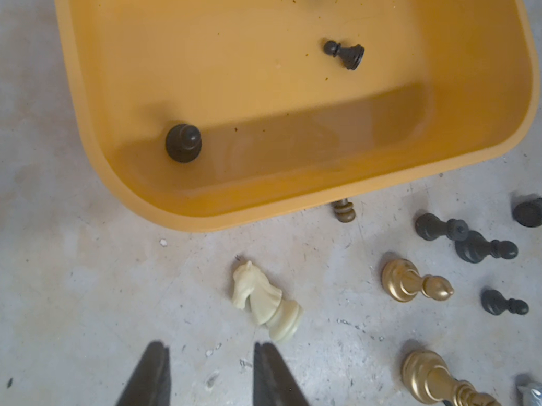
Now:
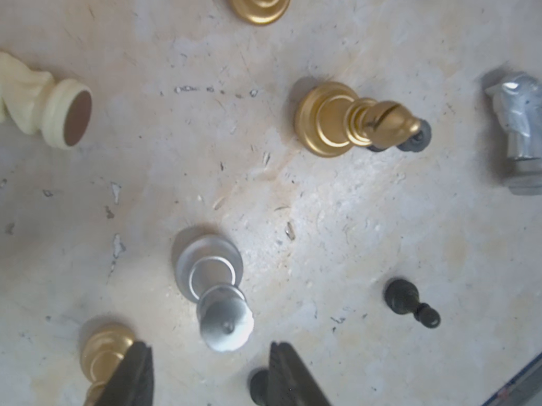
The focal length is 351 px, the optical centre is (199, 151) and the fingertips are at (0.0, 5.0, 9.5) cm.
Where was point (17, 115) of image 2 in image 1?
[259, 312]
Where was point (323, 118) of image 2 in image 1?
[433, 380]
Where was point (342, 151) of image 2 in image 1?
[433, 402]
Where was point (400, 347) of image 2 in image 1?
out of view
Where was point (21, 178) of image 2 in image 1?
[230, 346]
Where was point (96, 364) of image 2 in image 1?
out of view
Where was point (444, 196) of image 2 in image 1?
out of view
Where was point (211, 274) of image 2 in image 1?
out of view
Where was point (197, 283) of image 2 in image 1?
out of view
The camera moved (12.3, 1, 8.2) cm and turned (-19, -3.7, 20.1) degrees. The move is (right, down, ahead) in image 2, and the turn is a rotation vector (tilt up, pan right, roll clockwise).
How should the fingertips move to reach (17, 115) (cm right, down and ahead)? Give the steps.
Same point in image 1: (259, 312)
Lens distortion: small
Corrected for the turn = (259, 312) rotated by (19, 3.7, -20.1) degrees = (306, 158)
Disparity in x = 306 - 17 = 289 px
Pixels from centre = 306 - 199 = 107 px
Depth = (focal length * move right - pixels from centre * move ahead) / disparity = (351 * 12.3 - 107 * 8.2) / 289 = (4317.3 - 877.4) / 289 = 3439.9 / 289 = 11.9 cm
Right of the camera = (x - centre x) * depth / focal length = (17 - 199) * 11.9 / 351 = -6.2 cm
Down from the camera = (y - centre y) * depth / focal length = (115 - 151) * 11.9 / 351 = -1.2 cm
Offset = (right, down, depth) - fingertips = (-6.2, -1.2, 11.9) - (0.0, 5.0, 9.5) = (-6.2, -6.2, 2.4) cm
Between the fingers? no
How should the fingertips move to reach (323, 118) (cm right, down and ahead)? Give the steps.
Same point in image 1: (433, 380)
Lens distortion: small
Corrected for the turn = (433, 380) rotated by (19, 3.7, -20.1) degrees = (481, 161)
Disparity in x = 481 - 323 = 158 px
Pixels from centre = 481 - 199 = 282 px
Depth = (focal length * move right - pixels from centre * move ahead) / disparity = (351 * 12.3 - 282 * 8.2) / 158 = (4317.3 - 2312.4) / 158 = 2004.9 / 158 = 12.7 cm
Right of the camera = (x - centre x) * depth / focal length = (323 - 199) * 12.7 / 351 = 4.5 cm
Down from the camera = (y - centre y) * depth / focal length = (118 - 151) * 12.7 / 351 = -1.2 cm
Offset = (right, down, depth) - fingertips = (4.5, -1.2, 12.7) - (0.0, 5.0, 9.5) = (4.5, -6.2, 3.2) cm
Between the fingers? no
